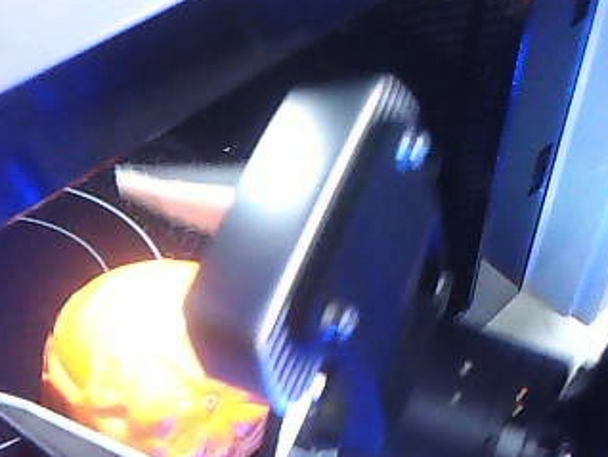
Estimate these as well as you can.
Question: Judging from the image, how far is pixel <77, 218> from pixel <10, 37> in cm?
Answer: 27.5

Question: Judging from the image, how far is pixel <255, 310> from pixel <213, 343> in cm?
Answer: 1.2

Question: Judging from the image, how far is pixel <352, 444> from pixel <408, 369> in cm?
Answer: 2.4

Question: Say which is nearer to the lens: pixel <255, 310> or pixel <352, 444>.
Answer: pixel <255, 310>

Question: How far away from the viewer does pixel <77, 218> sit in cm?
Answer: 40.5

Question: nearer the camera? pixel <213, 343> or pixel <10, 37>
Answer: pixel <10, 37>

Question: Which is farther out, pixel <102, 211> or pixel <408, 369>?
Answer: pixel <102, 211>

